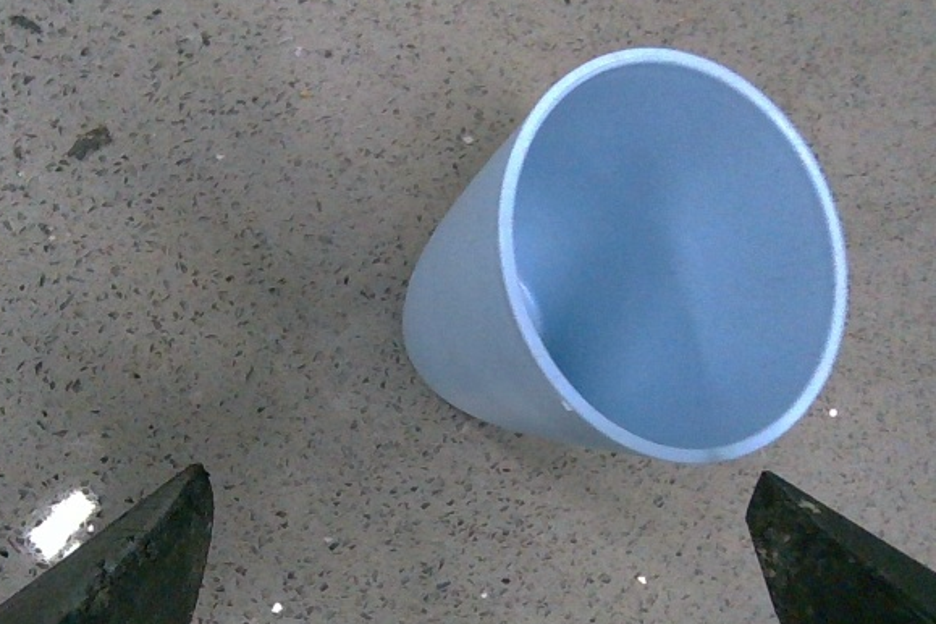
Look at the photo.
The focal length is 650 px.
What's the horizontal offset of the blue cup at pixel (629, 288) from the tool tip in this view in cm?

5.3 cm right

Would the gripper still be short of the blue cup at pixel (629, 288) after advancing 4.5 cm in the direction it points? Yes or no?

Yes

